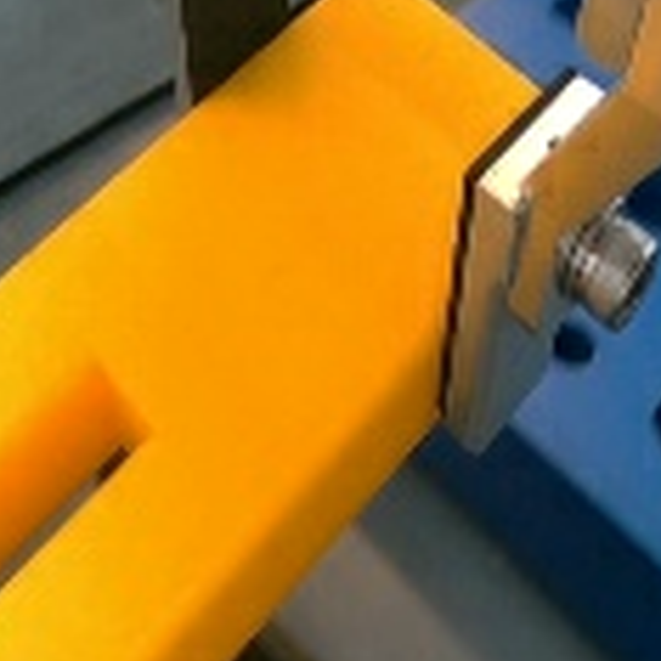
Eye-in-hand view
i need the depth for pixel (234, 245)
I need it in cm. 12.6
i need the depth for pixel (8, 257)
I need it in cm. 40.4
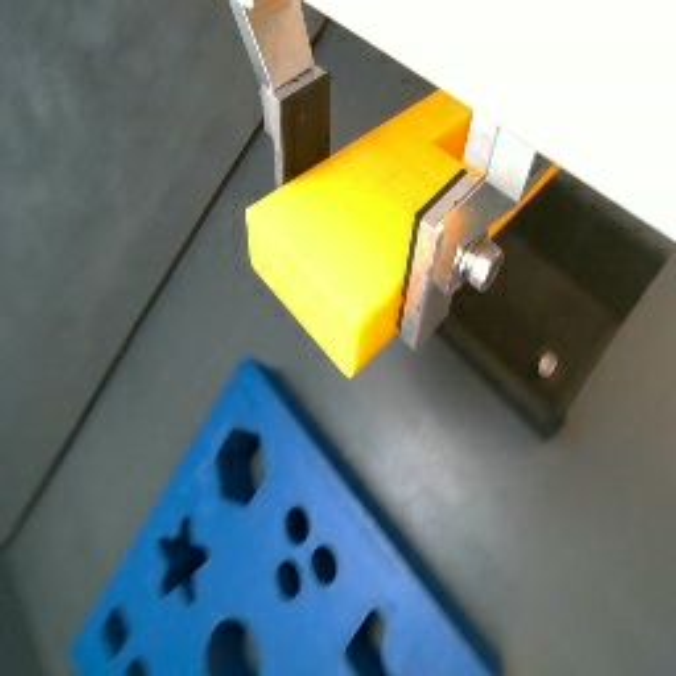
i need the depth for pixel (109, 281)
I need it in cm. 39.9
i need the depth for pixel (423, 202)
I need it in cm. 14.8
